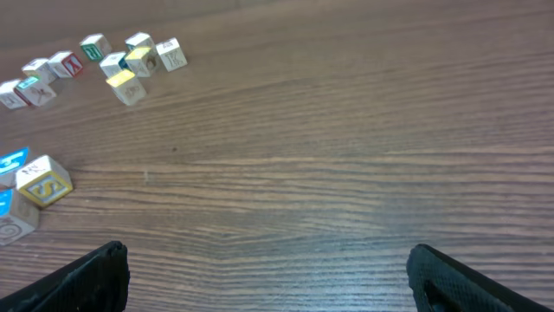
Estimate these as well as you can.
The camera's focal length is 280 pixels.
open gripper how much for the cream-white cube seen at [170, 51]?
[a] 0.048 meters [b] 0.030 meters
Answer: [b] 0.030 meters
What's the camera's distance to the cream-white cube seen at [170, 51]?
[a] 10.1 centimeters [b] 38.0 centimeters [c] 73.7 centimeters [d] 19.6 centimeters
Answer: [b] 38.0 centimeters
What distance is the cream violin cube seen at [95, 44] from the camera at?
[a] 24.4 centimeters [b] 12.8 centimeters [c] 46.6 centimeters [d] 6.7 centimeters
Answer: [c] 46.6 centimeters
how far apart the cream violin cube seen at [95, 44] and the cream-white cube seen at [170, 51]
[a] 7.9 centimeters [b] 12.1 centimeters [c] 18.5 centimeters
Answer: [c] 18.5 centimeters
